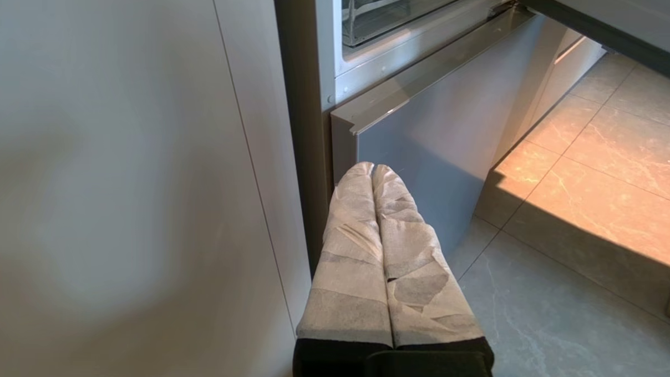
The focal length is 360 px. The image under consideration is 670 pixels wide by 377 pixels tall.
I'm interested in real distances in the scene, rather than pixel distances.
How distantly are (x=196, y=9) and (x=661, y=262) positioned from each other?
1.533m

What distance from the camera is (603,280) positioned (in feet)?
3.728

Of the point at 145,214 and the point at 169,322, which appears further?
the point at 169,322

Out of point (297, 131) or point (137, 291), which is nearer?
point (137, 291)

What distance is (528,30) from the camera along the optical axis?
0.732 m

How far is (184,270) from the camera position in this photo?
17.28 inches

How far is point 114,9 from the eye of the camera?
0.857ft

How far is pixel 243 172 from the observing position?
43.5 centimetres

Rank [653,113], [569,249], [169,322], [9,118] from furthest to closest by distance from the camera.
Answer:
[653,113], [569,249], [169,322], [9,118]

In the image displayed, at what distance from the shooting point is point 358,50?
47.7 centimetres

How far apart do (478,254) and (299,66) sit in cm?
101.9

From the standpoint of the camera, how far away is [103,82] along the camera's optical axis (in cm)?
27.8

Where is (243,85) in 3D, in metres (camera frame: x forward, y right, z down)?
(0.376, -0.094, -0.106)

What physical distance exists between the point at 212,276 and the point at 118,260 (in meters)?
0.138

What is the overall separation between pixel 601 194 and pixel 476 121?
101.4 cm

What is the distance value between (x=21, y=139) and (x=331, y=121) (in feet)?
0.992

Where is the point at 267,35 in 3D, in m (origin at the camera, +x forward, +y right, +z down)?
(0.368, -0.068, -0.154)

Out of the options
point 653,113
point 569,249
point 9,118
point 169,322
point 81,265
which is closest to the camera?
point 9,118

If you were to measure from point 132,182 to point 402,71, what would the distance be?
1.326ft

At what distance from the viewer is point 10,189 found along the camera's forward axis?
26.7cm

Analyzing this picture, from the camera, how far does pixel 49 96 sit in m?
0.258

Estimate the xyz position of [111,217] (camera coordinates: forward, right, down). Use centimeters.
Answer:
(33.6, -20.7, 2.7)

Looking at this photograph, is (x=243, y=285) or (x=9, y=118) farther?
(x=243, y=285)
